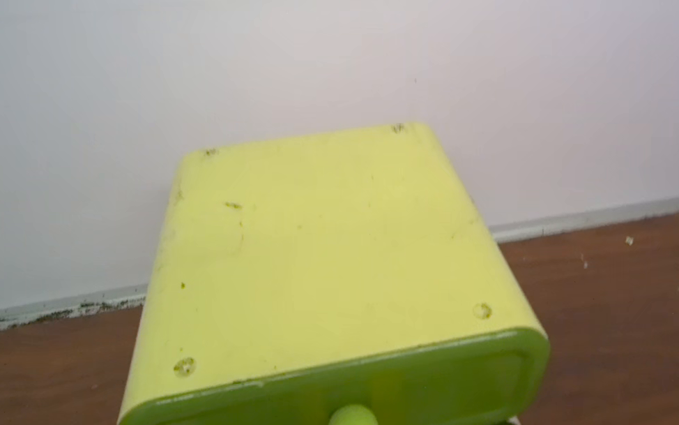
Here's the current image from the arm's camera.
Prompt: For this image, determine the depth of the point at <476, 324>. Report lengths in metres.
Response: about 0.214 metres

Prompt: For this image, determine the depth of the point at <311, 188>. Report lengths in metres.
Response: about 0.295 metres

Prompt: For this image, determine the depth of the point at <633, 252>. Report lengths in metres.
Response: about 0.548 metres

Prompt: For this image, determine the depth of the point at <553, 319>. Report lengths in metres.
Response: about 0.479 metres

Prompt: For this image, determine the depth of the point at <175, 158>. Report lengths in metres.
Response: about 0.493 metres

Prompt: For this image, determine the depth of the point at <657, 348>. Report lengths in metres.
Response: about 0.446 metres

